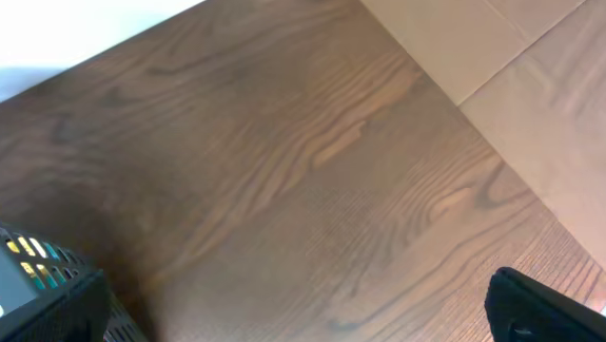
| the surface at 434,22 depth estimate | 53.8cm. |
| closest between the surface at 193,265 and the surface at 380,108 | The surface at 193,265. |
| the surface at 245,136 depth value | 53.3cm. |
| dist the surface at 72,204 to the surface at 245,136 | 25.8cm. |
